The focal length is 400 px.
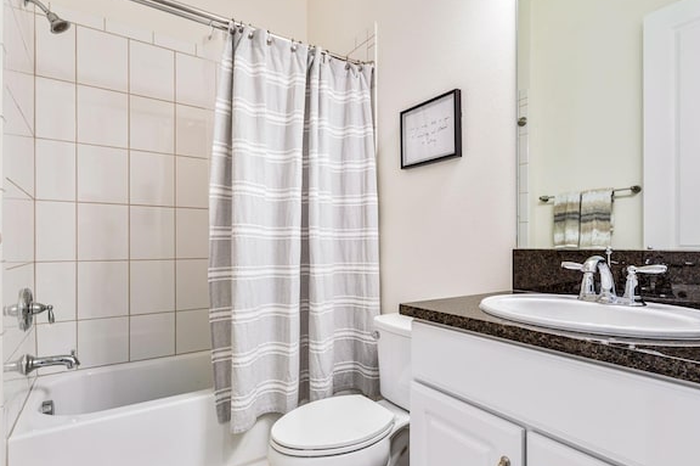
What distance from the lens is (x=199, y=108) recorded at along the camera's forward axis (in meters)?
2.30

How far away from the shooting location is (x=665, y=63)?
100 centimetres

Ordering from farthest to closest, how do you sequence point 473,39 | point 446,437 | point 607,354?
point 473,39, point 446,437, point 607,354

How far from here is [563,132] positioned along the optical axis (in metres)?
1.24

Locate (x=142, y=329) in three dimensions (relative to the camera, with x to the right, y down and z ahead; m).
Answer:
(-1.09, 0.50, 2.12)

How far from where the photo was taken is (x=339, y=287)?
1.86 m

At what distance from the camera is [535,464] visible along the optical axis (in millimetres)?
751

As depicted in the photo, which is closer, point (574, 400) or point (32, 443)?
point (574, 400)

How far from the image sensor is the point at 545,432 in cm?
74

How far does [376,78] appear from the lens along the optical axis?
198 cm

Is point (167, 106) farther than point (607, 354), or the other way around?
point (167, 106)

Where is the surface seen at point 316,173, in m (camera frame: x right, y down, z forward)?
(-0.14, -0.26, 1.75)

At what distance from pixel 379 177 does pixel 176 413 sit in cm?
133

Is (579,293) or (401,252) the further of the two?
(401,252)

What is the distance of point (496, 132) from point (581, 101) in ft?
0.94

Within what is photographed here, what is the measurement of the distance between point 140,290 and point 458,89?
185cm

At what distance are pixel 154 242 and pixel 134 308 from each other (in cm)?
35

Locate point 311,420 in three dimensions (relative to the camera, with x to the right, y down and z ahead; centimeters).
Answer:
(-13, 65, 138)

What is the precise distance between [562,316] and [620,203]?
38 centimetres

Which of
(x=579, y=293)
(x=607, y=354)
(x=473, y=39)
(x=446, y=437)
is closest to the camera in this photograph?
(x=607, y=354)

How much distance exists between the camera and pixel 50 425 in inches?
53.5

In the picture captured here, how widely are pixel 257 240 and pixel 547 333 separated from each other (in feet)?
3.79

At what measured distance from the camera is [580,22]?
120cm
